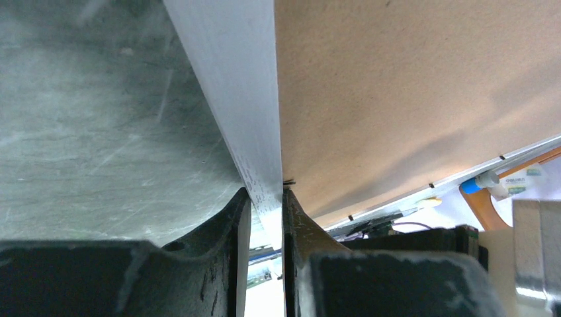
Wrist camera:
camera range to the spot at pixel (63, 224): 117 mm
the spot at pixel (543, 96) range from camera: 160 mm
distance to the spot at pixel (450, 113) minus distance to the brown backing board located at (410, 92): 34 mm
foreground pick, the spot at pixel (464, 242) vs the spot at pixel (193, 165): the spot at pixel (193, 165)
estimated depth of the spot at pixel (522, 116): 186 mm
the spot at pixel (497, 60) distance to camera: 96 mm
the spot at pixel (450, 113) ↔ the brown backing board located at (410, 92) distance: 48 mm
